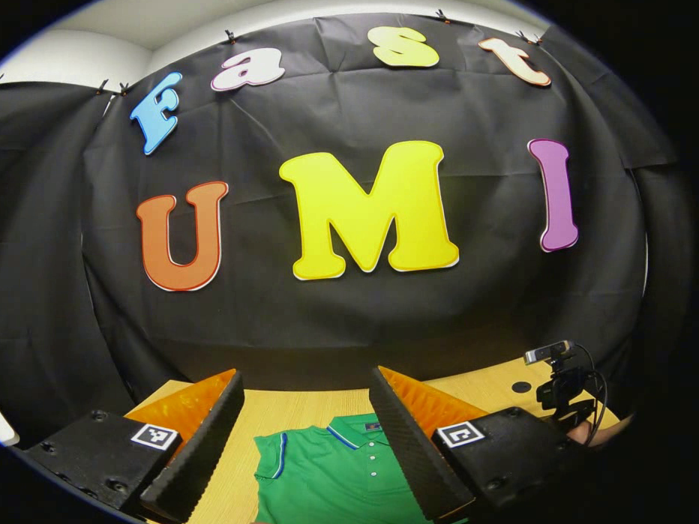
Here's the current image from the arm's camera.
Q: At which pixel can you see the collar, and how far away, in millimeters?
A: [357, 427], 374 mm
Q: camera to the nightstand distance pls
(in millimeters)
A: No nightstand in view, so I can't say.
